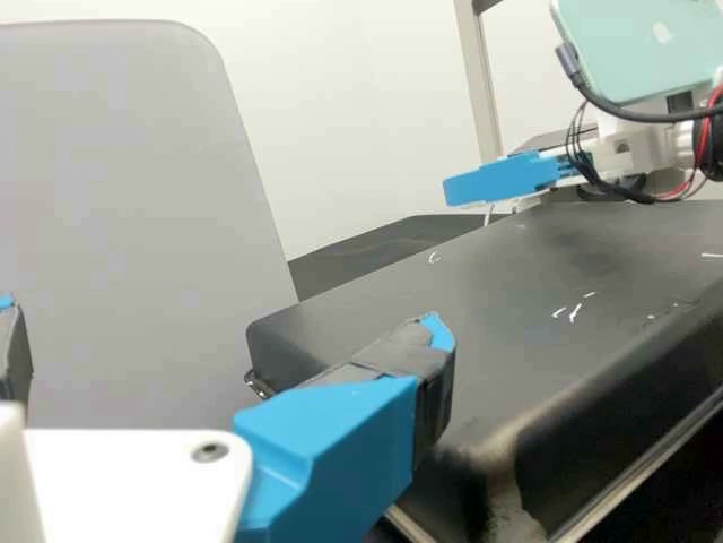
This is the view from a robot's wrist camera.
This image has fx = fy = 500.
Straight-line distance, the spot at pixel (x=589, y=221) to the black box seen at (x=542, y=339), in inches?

Roughly 8.4 in

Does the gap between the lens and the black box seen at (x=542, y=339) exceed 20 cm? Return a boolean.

True

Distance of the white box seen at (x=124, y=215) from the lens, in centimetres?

Roughly 36.5 cm

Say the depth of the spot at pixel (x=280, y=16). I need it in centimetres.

Roughly 116.0 cm

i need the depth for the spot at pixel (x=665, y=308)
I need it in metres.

Roughly 0.238 m

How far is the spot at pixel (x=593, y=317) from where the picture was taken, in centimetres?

Roughly 24.8 cm

